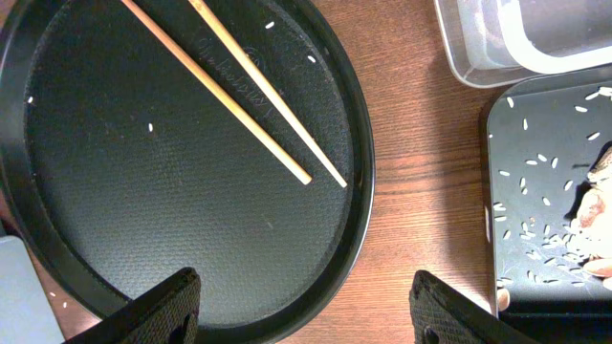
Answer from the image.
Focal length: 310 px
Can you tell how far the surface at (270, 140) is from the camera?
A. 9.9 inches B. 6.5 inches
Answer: A. 9.9 inches
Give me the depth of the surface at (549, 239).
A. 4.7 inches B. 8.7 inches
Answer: B. 8.7 inches
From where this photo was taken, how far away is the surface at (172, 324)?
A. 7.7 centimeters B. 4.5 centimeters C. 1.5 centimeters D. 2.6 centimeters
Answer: A. 7.7 centimeters
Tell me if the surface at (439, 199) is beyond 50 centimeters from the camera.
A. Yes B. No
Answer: B. No
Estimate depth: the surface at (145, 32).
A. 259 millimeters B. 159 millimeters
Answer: A. 259 millimeters
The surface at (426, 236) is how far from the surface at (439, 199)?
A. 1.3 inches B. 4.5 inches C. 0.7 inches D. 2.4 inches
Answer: A. 1.3 inches
